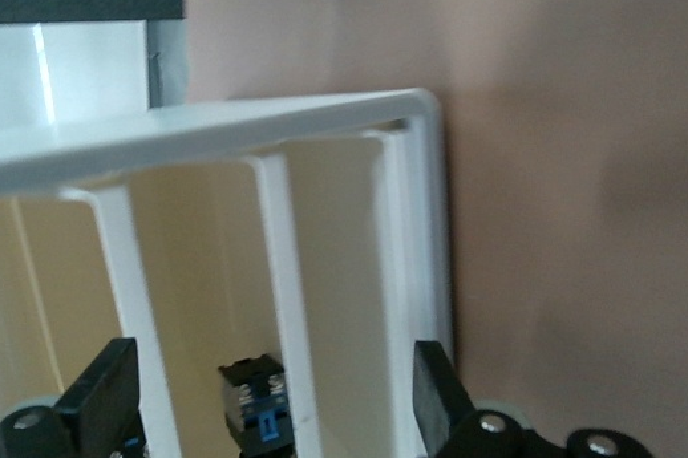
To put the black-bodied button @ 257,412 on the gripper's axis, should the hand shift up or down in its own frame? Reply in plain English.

For pointing at the black-bodied button @ 257,412, the required vertical shift in the gripper frame is down.

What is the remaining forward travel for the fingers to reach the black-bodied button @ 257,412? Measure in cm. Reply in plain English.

The gripper's remaining advance to be level with the black-bodied button @ 257,412 is 8.7 centimeters.

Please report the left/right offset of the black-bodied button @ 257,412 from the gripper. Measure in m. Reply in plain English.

The TCP must translate sideways to align with the black-bodied button @ 257,412, by 0.015 meters left.

